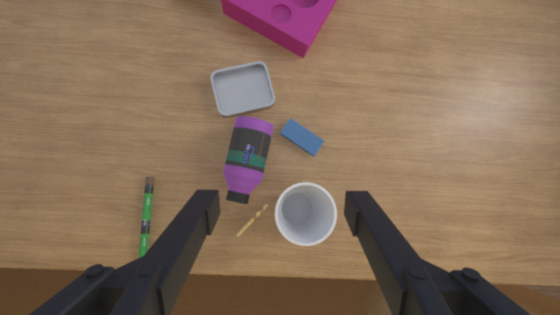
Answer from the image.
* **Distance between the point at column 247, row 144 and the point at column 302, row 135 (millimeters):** 91 mm
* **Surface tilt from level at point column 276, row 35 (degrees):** 90°
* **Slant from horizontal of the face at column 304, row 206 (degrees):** 0°
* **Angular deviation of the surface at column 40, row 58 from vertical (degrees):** 90°
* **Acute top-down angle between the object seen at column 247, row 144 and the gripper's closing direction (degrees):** 78°
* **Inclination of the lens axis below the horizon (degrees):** 82°
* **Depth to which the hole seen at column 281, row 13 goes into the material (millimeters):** 5 mm
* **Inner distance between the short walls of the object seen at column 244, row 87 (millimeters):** 76 mm
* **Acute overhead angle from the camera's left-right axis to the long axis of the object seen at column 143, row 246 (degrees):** 88°
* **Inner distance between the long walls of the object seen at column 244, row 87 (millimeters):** 62 mm
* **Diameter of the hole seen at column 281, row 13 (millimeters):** 29 mm
